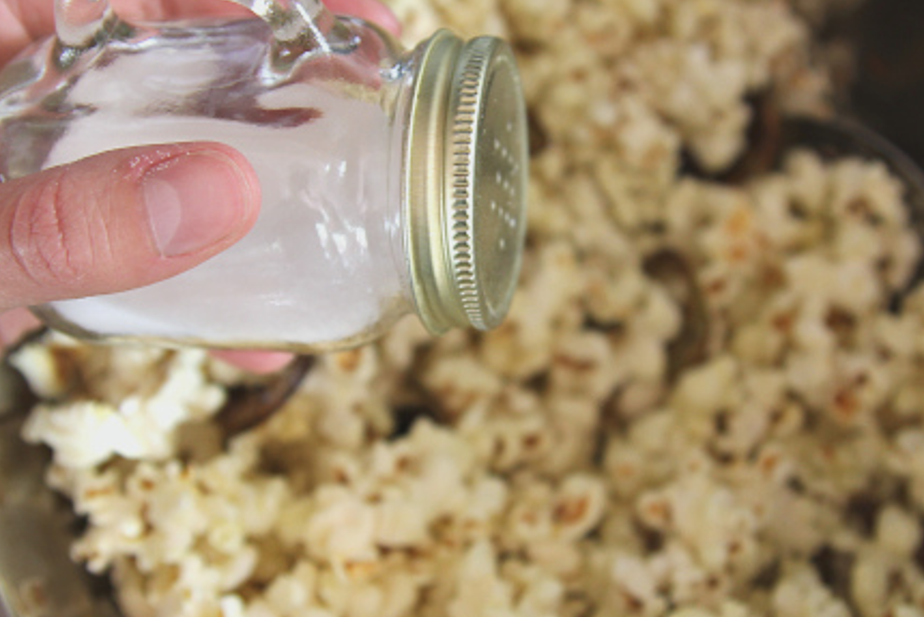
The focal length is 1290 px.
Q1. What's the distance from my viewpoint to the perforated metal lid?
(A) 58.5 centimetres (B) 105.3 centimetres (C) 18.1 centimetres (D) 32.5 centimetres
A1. C

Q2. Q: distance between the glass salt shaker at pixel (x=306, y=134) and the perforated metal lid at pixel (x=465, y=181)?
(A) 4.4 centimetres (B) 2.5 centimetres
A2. B

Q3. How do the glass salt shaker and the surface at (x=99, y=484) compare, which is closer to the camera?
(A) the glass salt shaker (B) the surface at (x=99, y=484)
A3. A

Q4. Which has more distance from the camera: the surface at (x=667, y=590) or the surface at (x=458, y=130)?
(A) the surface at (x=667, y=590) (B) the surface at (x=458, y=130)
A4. A

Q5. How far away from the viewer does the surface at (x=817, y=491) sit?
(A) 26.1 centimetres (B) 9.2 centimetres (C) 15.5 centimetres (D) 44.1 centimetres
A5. A

